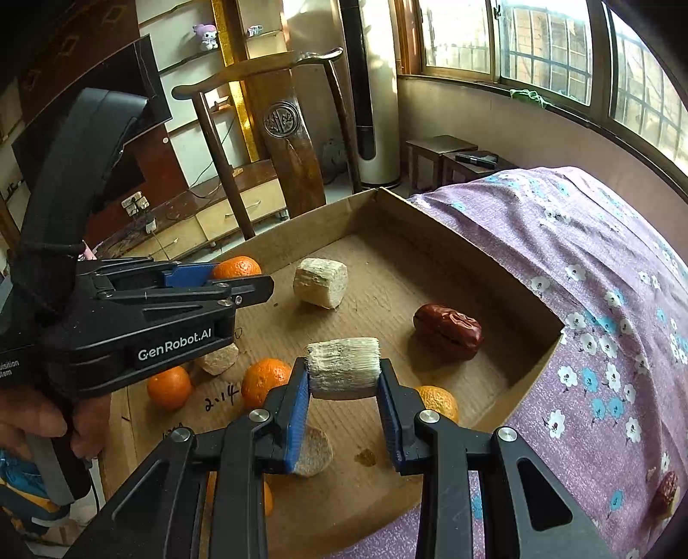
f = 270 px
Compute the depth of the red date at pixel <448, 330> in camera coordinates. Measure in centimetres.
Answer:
15.0 cm
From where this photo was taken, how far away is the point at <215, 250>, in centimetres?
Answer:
157.9 cm
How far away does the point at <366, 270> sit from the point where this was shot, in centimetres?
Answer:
21.8 cm
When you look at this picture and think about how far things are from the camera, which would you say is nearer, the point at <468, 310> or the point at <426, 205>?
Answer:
the point at <468, 310>
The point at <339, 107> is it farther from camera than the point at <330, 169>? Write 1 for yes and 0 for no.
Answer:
0
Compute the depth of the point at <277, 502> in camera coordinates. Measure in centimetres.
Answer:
11.3 cm
